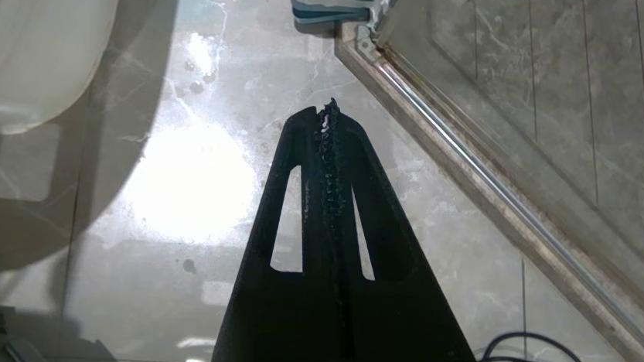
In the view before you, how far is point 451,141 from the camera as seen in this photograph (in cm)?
65.8

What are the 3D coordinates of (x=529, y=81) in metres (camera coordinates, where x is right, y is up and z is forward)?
(0.197, 0.096, 0.497)

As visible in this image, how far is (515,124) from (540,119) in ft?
0.118

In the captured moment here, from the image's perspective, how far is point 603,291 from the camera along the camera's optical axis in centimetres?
64.7

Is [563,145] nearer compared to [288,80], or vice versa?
[563,145]

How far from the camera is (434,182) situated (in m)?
0.686

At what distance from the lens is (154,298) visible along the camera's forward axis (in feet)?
2.034

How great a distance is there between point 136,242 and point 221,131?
0.181 metres

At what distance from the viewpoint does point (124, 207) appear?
630mm

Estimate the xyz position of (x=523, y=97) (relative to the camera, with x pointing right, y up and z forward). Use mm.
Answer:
(200, 84, 518)

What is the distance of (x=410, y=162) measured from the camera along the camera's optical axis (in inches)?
27.06

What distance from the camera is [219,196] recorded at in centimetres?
64.9

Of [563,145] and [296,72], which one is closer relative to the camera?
[563,145]

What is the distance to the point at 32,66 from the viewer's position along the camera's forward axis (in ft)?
1.686

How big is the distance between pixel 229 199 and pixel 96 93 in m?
0.230

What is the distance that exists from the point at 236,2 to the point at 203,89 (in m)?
0.136

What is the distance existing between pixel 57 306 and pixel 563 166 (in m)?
0.606

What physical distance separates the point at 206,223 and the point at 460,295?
335 millimetres

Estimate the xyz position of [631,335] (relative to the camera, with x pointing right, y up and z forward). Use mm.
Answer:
(366, -182, 646)

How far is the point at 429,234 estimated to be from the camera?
674 millimetres
